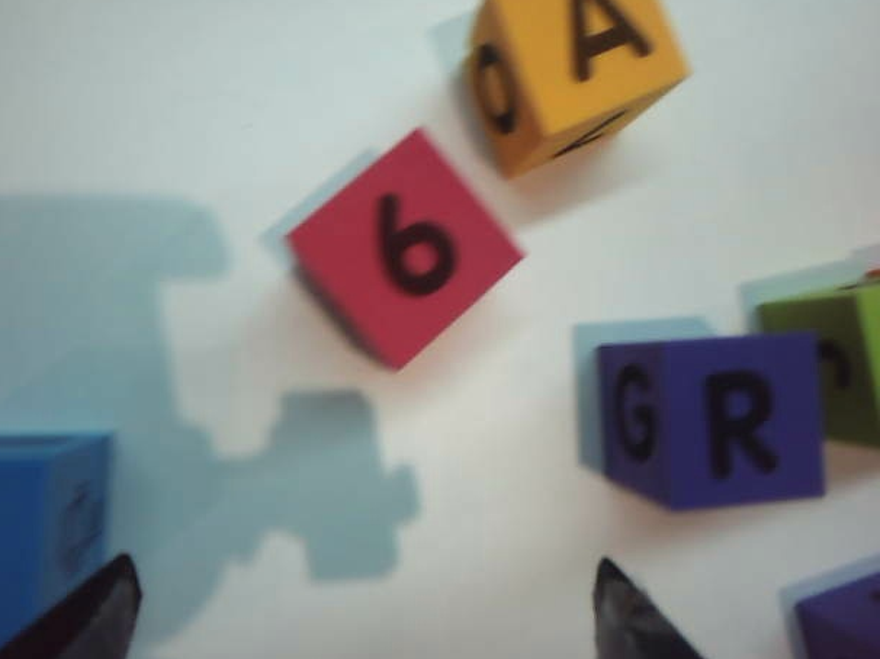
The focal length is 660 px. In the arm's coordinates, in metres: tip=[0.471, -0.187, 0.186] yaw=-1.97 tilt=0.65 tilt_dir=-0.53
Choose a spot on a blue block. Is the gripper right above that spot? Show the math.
Blue block: pixel (25, 527)
Going straight down, the gripper lands at: (358, 477)
Gap right in the picture ≈ -0.085 m
Gap up in the picture ≈ -0.008 m
Picture right, in the arm's axes = (cos(yaw), sin(yaw)) = (cos(-1.97), sin(-1.97)) = (-0.389, -0.921)
Picture up, in the arm's axes = (-sin(yaw), cos(yaw)) = (0.921, -0.389)
Move = gap right × picture right + gap up × picture up = -0.085 × (-0.389, -0.921) + (-0.008) × (0.921, -0.389) = (0.026, 0.081) m
New position = tip + move = (0.471, -0.187) + (0.026, 0.081) = (0.497, -0.106) m
Length of the move = √(0.026² + 0.081²) = 0.085 m
Lined up (within 0.02 m)? 0.085 ≥ 0.02, so no
